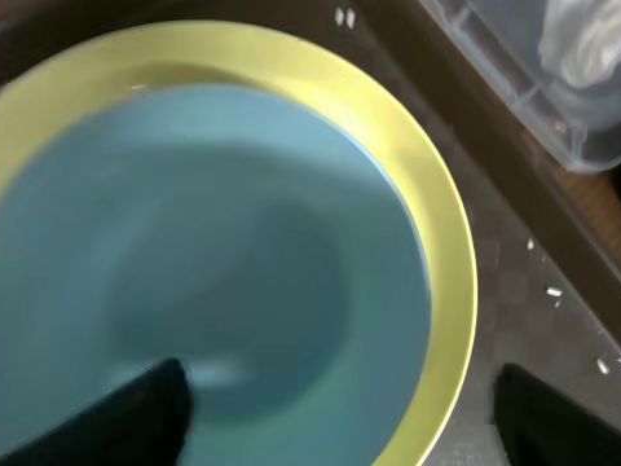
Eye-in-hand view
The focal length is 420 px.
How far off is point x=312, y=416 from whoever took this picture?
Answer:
153 mm.
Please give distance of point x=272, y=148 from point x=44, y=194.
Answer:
87 mm.
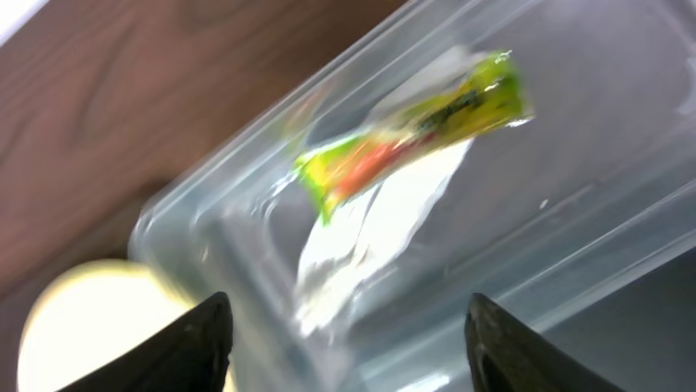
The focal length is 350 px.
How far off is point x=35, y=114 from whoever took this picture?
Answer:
294 mm.
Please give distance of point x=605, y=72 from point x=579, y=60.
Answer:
17 mm.
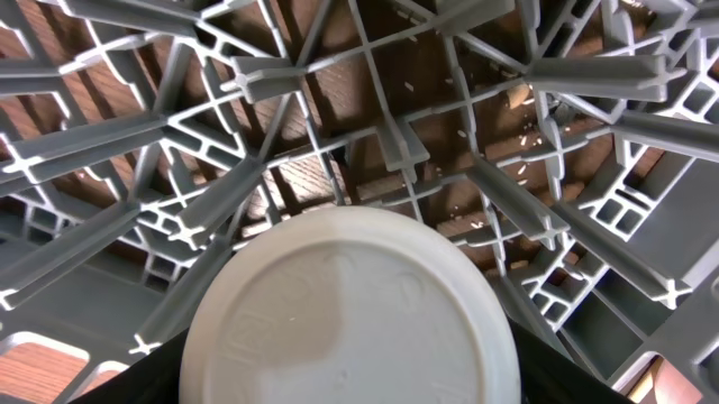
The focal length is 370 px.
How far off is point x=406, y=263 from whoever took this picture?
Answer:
72 mm.
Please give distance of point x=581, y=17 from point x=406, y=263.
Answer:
162 mm.
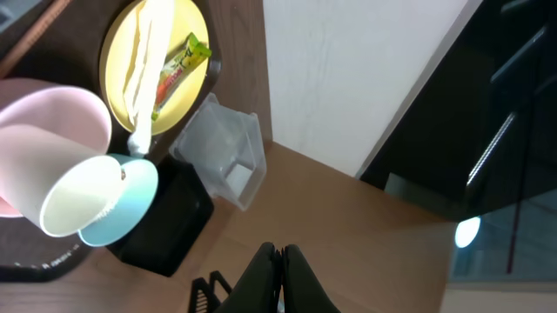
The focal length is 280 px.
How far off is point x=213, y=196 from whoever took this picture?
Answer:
774 mm.
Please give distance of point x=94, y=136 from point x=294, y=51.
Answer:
501 mm.
